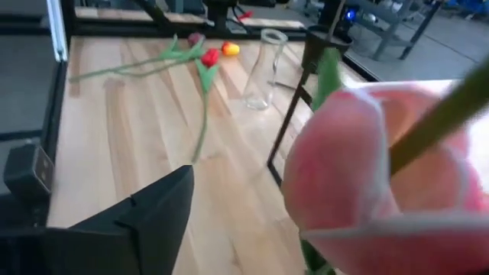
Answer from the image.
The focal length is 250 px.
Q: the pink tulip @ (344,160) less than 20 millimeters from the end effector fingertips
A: no
